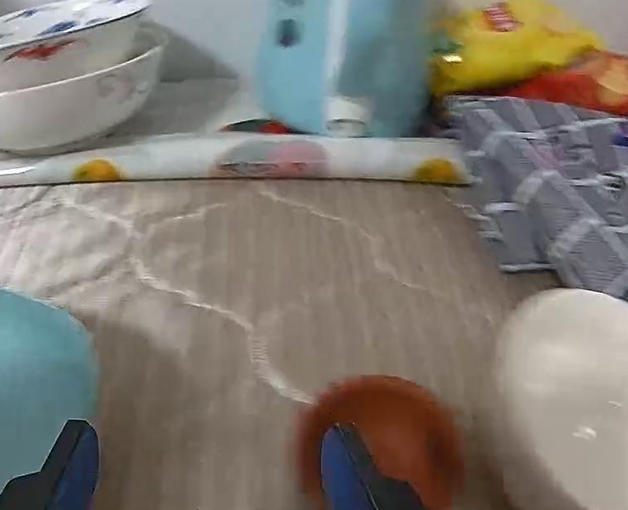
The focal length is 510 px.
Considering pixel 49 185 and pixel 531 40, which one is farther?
pixel 531 40

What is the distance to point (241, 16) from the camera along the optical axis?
1.528 feet

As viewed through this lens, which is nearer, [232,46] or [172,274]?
[172,274]

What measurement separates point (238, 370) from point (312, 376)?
0.121 ft

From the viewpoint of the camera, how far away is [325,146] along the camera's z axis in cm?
35.6

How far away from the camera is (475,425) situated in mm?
236

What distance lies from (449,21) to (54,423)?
478mm

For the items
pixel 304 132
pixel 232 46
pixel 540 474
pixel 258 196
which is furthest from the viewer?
pixel 232 46

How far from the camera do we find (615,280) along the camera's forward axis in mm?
251

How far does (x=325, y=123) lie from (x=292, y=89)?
38 millimetres

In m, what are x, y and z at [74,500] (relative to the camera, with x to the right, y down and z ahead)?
(-0.044, 0.046, 0.080)

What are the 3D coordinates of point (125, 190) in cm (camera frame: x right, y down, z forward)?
(-13.2, -4.8, 34.2)

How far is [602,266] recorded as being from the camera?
10.16 inches

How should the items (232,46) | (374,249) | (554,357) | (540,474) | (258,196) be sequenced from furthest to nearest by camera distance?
(232,46)
(258,196)
(374,249)
(554,357)
(540,474)

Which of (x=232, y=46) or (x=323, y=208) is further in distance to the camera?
(x=232, y=46)

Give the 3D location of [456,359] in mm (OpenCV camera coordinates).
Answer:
(78, 54, 265)

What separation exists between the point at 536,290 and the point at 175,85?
0.380 metres

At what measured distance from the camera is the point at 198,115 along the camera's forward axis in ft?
1.412

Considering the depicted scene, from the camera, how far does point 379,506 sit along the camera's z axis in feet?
0.265

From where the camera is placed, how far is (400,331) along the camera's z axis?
275mm

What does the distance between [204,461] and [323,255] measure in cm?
14.9

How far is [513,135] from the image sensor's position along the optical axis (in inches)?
12.57

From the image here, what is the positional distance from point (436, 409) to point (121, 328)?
0.542ft
